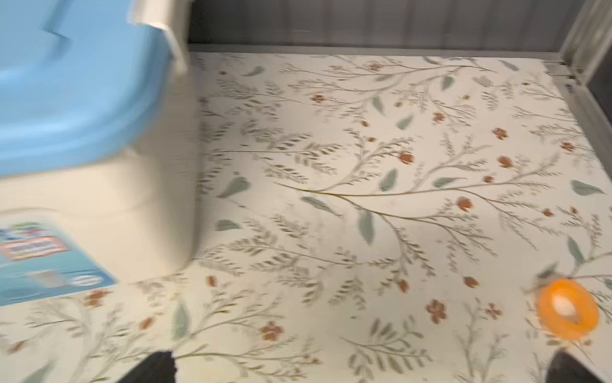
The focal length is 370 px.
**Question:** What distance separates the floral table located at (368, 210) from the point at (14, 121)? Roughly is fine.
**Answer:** 10 in

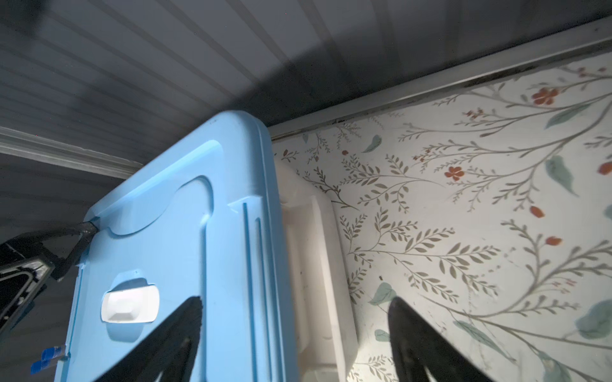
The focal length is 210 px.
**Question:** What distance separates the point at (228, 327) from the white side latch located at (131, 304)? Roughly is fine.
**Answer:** 5 in

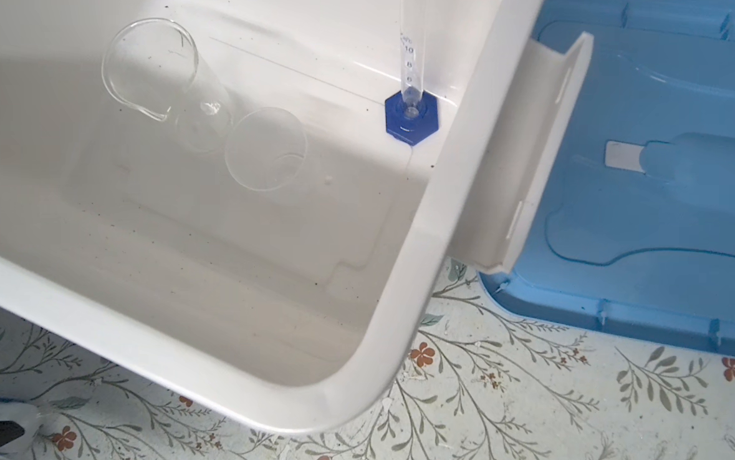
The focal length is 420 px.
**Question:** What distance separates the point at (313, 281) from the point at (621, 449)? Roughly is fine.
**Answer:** 9 in

